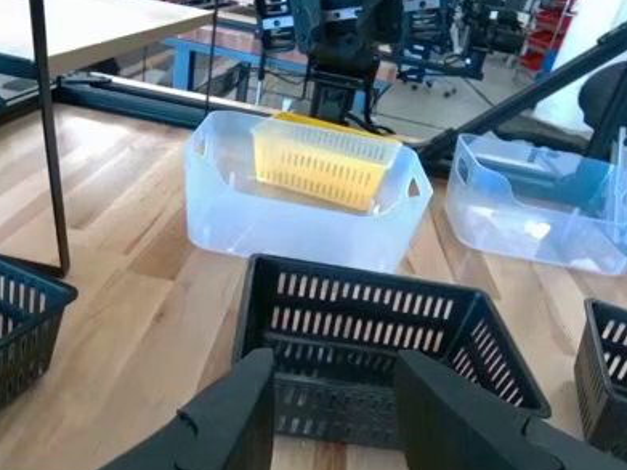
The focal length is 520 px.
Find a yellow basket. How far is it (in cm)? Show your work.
Location: (323, 159)
Endpoints: (254, 142), (383, 176)
Span in the image = √((383 − 254)² + (176 − 142)²) = 133 px
Real span ≈ 13.6 cm
Distance from the camera = focal length × real span ÷ span in the image = 520 × 13.6 ÷ 133 = 53.2 cm
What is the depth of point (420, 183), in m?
0.439
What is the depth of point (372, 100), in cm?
68.0
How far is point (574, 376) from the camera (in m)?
0.361
